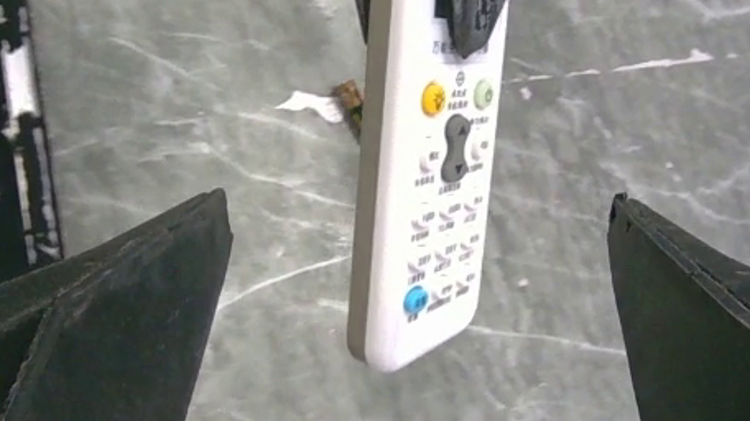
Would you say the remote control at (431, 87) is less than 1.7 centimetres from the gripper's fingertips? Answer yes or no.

no

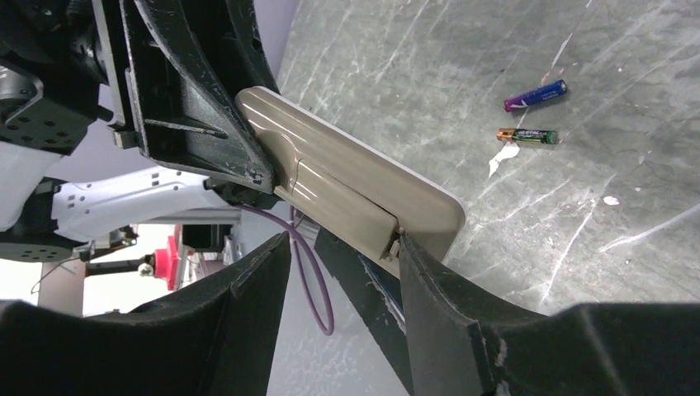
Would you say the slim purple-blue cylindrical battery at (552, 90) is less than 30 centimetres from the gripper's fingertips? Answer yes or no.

yes

